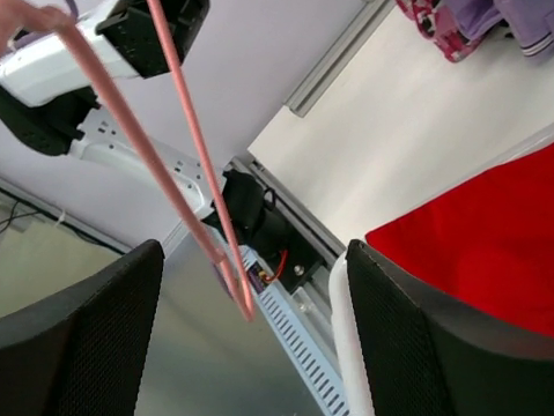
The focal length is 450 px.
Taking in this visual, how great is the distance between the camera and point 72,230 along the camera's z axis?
2.897ft

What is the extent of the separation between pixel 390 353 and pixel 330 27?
896 millimetres

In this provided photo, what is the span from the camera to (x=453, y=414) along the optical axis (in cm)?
7.2

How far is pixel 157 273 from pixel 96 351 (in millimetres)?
52

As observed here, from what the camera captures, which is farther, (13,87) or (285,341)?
(285,341)

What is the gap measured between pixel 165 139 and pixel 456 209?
618 mm

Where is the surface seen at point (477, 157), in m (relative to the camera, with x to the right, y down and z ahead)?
(0.238, -0.060, 0.543)

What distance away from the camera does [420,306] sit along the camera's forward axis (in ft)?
0.289

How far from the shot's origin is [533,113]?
1.706ft

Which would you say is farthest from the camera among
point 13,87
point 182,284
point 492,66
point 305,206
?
point 182,284

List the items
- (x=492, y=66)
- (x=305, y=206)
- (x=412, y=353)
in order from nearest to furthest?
(x=412, y=353), (x=492, y=66), (x=305, y=206)

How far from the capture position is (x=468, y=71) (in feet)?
2.047

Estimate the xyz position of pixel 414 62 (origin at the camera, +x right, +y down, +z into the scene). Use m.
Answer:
(0.218, -0.231, 0.714)

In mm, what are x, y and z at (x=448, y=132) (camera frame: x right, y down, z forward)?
(224, -100, 595)

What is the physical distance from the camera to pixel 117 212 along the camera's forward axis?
0.910 meters

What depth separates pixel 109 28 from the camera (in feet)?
1.141

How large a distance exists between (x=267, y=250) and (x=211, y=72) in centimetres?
38.4

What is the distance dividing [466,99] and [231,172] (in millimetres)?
330

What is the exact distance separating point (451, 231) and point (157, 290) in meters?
0.330

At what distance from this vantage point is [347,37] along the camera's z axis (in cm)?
87.0

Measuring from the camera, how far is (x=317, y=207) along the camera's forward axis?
2.311ft

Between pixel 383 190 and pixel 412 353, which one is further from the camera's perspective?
pixel 383 190

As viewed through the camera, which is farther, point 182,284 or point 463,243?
point 182,284
